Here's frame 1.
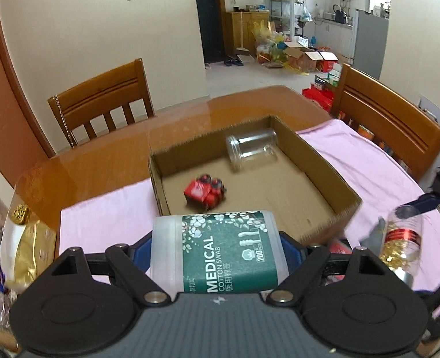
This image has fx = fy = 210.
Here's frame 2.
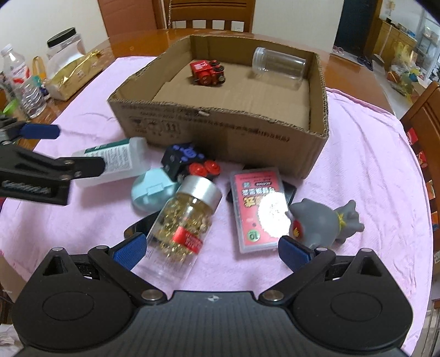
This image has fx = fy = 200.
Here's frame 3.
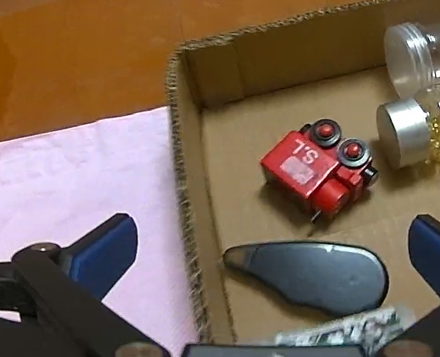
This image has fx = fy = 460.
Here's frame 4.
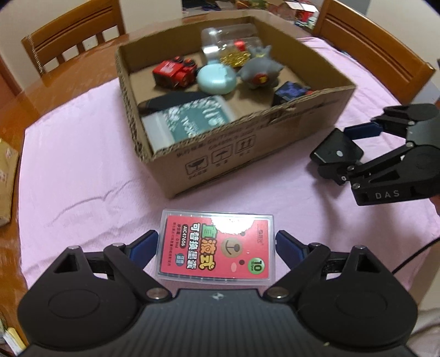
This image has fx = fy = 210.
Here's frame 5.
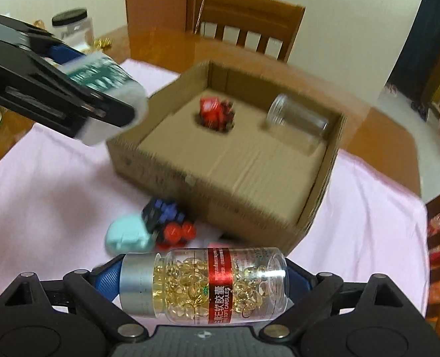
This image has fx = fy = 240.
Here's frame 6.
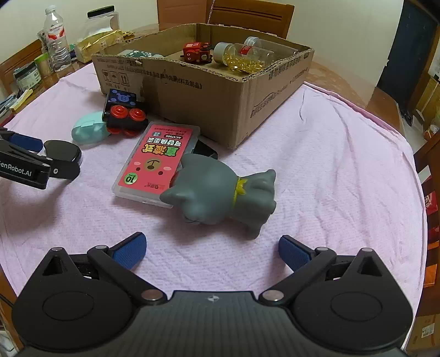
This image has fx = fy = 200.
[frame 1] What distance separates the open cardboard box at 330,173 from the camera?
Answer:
About 292 millimetres.
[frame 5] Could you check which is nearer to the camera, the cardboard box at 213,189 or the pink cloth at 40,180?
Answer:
The cardboard box.
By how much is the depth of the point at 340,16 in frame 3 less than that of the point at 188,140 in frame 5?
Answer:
85 millimetres.
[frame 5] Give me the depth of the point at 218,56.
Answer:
About 567 millimetres.
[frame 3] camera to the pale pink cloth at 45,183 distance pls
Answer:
About 324 millimetres.
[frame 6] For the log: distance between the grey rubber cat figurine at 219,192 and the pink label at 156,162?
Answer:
About 69 millimetres.
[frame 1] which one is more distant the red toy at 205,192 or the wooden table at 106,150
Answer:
The wooden table.
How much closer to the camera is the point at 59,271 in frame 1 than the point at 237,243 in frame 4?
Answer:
74 millimetres.
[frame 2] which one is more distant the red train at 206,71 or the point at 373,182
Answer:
The red train at 206,71.
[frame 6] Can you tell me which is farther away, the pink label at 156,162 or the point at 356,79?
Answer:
The point at 356,79.
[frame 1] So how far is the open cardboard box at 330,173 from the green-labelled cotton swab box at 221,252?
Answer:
About 245 millimetres.
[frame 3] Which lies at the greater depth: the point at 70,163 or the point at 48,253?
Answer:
The point at 70,163.
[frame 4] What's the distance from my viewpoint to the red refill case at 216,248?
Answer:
About 140 millimetres.
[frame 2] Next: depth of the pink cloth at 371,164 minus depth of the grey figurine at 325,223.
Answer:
About 70 millimetres.
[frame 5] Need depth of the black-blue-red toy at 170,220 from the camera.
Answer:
About 250 millimetres.
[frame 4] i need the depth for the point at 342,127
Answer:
About 253 millimetres.
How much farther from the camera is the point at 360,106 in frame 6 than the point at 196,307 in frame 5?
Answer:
189 millimetres.
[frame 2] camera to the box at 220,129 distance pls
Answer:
About 201 millimetres.
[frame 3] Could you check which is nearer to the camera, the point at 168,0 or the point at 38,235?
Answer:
The point at 38,235.
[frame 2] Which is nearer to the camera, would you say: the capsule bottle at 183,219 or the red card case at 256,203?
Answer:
The capsule bottle.
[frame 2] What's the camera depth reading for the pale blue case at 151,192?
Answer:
About 210 millimetres.
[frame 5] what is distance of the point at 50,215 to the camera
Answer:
About 271 millimetres.
